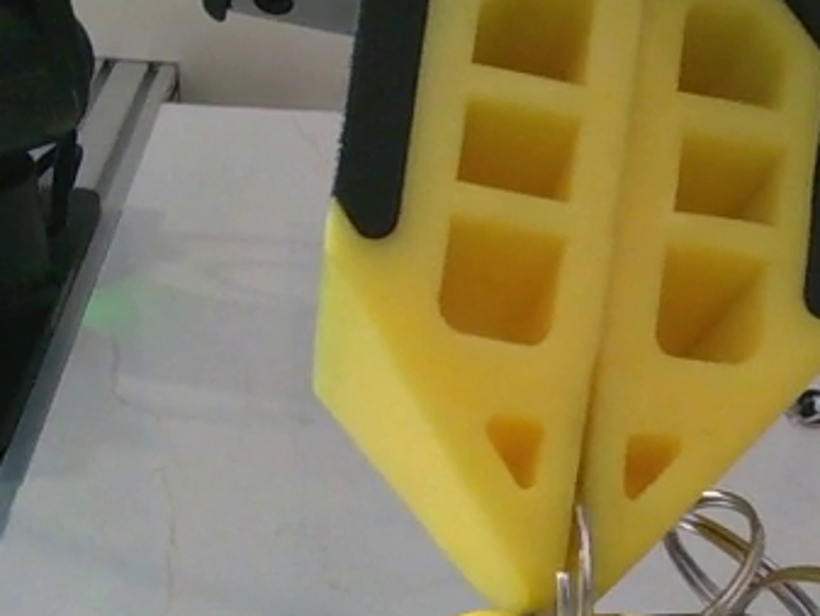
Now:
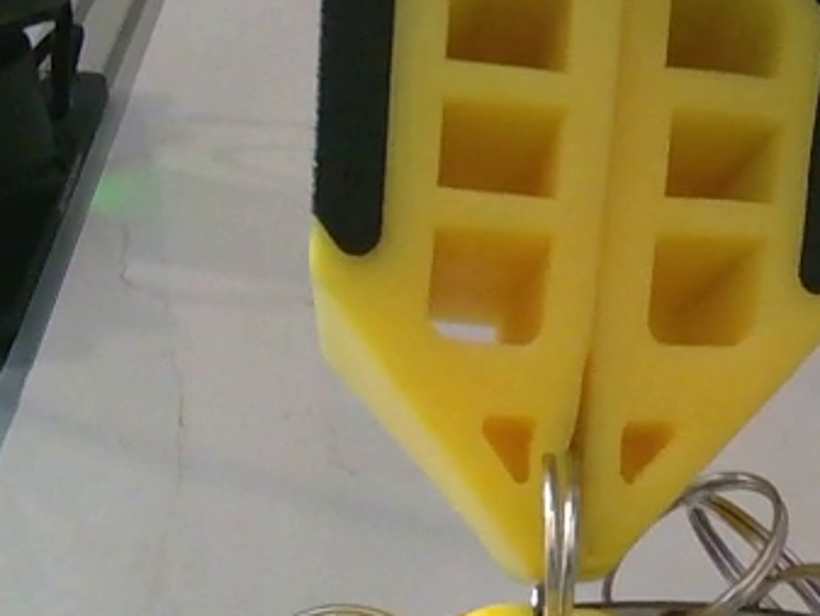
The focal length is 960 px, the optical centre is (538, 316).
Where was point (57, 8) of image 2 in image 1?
[65, 131]
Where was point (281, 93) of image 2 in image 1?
[269, 212]
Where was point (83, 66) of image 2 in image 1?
[79, 184]
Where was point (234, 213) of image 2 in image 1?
[224, 329]
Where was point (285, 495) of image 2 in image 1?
[275, 615]
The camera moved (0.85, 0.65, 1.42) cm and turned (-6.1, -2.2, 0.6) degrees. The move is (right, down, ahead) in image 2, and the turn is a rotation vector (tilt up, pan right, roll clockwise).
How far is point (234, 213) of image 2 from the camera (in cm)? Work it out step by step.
In image 1: (224, 329)
Lens distortion: small
Without the rotation = (224, 329) rotated by (6.1, 2.2, -0.6) degrees = (263, 230)
Parallax in x = 263 - 234 = 29 px
Pixels from centre = 263 - 538 = -275 px
Depth = (focal length · move right - pixels from centre · move ahead) / parallax = (960 · 0.85 - (-275) · 1.42) / 29 = (816 - (-390.5)) / 29 = 1206.5 / 29 = 41.6 cm
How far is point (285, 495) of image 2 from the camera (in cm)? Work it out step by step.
In image 1: (275, 615)
Lens distortion: small
Without the rotation = (275, 615) rotated by (6.1, 2.2, -0.6) degrees = (323, 506)
Parallax in x = 323 - 285 = 38 px
Pixels from centre = 323 - 538 = -215 px
Depth = (focal length · move right - pixels from centre · move ahead) / parallax = (960 · 0.85 - (-215) · 1.42) / 38 = (816 - (-305.3)) / 38 = 1121.3 / 38 = 29.5 cm
